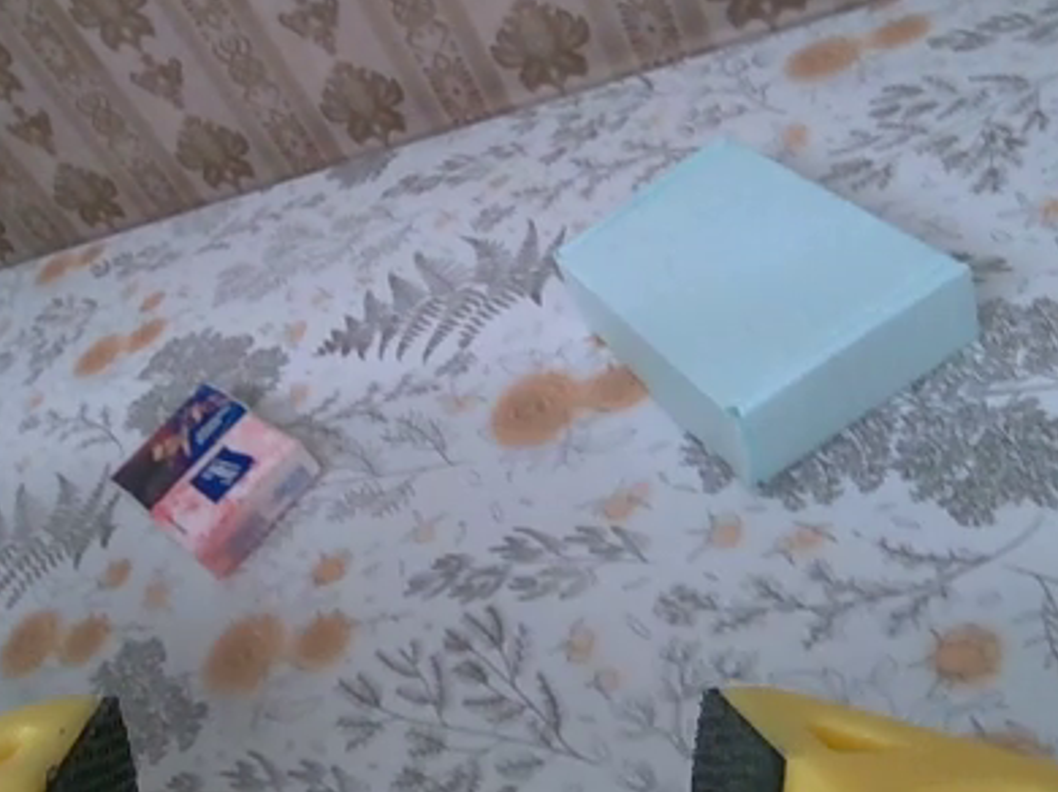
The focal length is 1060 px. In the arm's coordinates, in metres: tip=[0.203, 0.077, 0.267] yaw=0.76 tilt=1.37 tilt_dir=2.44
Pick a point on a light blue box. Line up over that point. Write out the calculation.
Light blue box: at (760, 297)
Where the gripper would land: below the image
Gap right in the image ~ 0.051 m
Gap up in the image ~ 0.284 m
Image right, in the arm's axes = (cos(yaw), sin(yaw)) = (cos(0.76), sin(0.76)) = (0.725, 0.689)
Image up, in the arm's axes = (-sin(yaw), cos(yaw)) = (-0.689, 0.725)
Move = gap right * image right + gap up * image up = 0.051 * (0.725, 0.689) + 0.284 * (-0.689, 0.725) = (-0.159, 0.241) m
Target = tip + move = (0.203, 0.077) + (-0.159, 0.241) = (0.044, 0.318) m
Distance to move = sqrt((-0.159)**2 + 0.241**2) = 0.289 m
Already lined up (within 0.02 m)? 0.289 >= 0.02, so no
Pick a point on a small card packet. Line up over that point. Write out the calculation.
Small card packet: at (215, 473)
Where the gripper would land: below the image
Gap right in the image ~ -0.219 m
Gap up in the image ~ 0.323 m
Image right, in the arm's axes = (cos(yaw), sin(yaw)) = (cos(0.76), sin(0.76)) = (0.725, 0.689)
Image up, in the arm's axes = (-sin(yaw), cos(yaw)) = (-0.689, 0.725)
Move = gap right * image right + gap up * image up = -0.219 * (0.725, 0.689) + 0.323 * (-0.689, 0.725) = (-0.381, 0.083) m
Target = tip + move = (0.203, 0.077) + (-0.381, 0.083) = (-0.178, 0.160) m
Distance to move = sqrt((-0.381)**2 + 0.083**2) = 0.390 m
Already lined up (within 0.02 m)? 0.390 >= 0.02, so no
